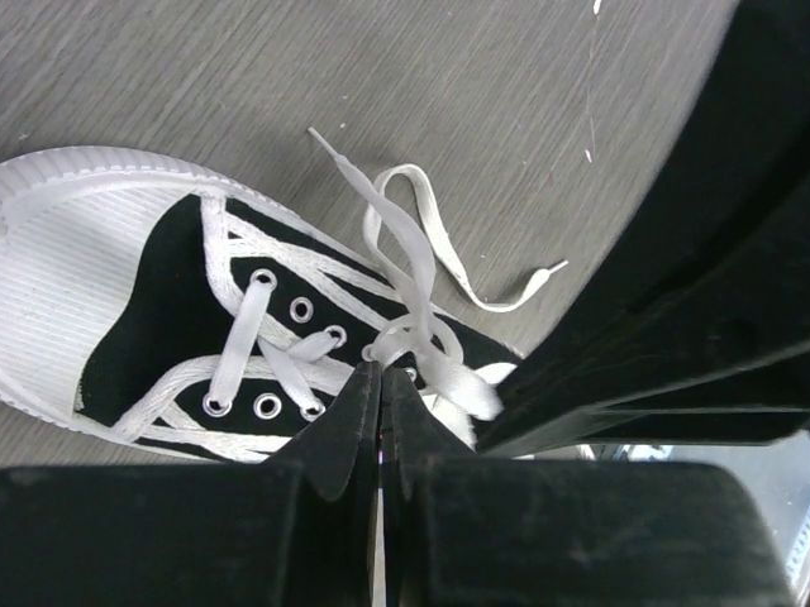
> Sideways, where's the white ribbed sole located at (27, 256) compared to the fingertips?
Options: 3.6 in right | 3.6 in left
3.6 in left
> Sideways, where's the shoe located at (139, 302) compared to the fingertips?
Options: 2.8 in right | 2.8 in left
2.8 in left
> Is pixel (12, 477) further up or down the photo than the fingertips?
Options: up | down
down
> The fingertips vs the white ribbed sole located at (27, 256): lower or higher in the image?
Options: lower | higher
lower
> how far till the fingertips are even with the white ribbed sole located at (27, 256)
0.8 in.
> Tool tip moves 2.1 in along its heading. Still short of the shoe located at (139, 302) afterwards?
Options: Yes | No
No
